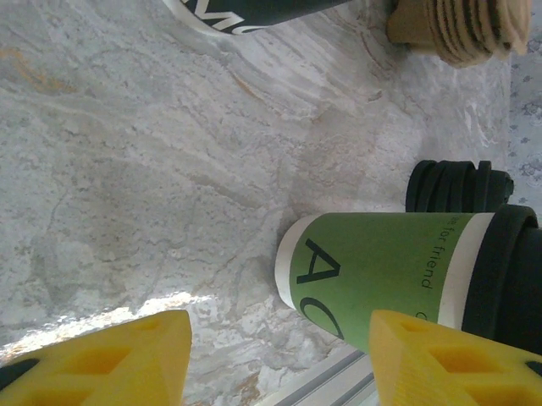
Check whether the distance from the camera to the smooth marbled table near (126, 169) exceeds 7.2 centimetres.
yes

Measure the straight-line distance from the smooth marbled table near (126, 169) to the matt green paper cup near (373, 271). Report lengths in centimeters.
11.2 centimetres

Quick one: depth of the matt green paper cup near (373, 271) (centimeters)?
14.1 centimetres

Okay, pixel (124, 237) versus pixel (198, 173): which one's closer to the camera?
pixel (124, 237)

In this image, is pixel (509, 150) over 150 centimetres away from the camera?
no

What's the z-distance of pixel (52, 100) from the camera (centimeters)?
11.8 centimetres

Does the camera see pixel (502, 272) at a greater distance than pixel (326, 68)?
no

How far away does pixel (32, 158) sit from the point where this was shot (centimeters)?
11.5 centimetres

